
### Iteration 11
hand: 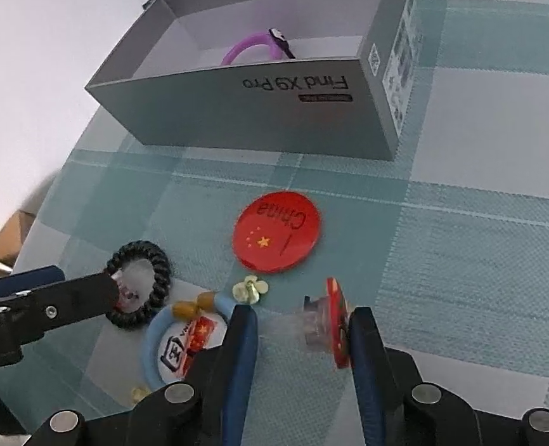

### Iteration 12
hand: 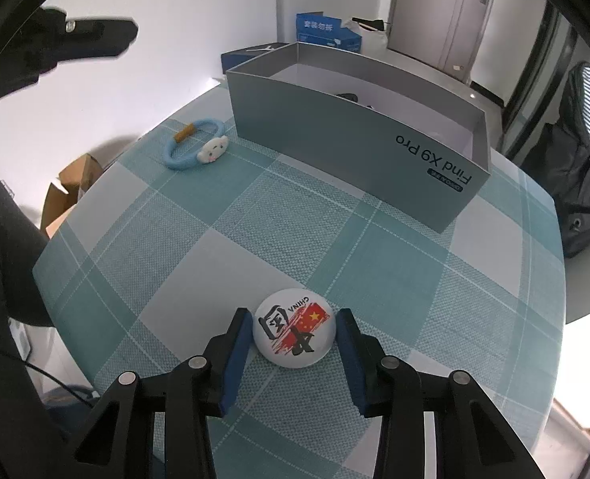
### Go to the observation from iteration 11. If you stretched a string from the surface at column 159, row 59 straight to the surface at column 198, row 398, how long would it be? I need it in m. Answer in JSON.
{"answer_m": 0.251}

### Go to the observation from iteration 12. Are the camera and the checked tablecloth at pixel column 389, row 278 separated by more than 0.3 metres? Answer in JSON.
{"answer": false}

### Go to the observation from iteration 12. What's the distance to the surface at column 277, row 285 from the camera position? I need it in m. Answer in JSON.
{"answer_m": 0.132}

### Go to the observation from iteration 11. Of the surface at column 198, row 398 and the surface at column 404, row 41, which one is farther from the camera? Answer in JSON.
{"answer": "surface at column 404, row 41"}

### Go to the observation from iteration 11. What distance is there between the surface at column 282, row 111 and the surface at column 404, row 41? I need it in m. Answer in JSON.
{"answer_m": 0.069}

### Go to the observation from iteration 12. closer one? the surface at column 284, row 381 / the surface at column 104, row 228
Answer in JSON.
{"answer": "surface at column 284, row 381"}

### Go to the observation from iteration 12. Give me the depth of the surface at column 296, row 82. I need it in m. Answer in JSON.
{"answer_m": 0.215}

